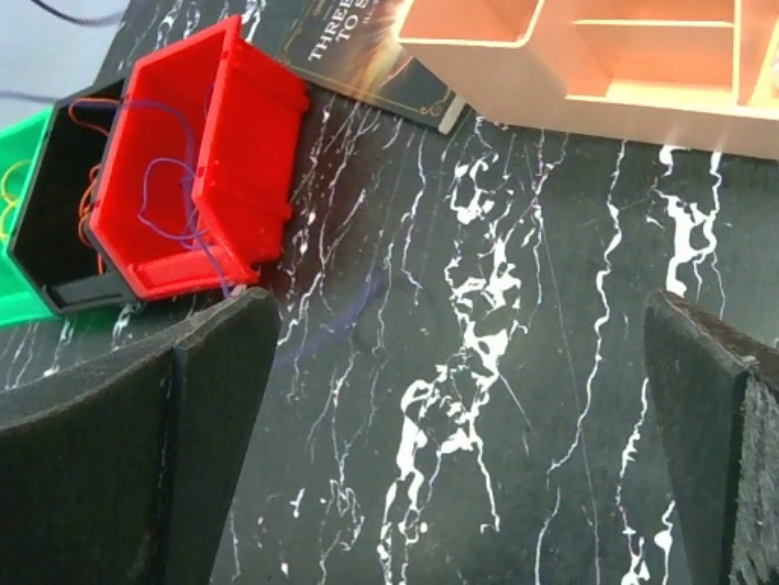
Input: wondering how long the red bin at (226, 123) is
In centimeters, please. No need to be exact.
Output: 19 cm.
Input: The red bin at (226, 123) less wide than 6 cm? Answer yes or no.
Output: No.
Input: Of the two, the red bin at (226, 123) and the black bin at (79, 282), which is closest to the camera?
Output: The red bin.
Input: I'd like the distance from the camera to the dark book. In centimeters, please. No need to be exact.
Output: 49 cm.
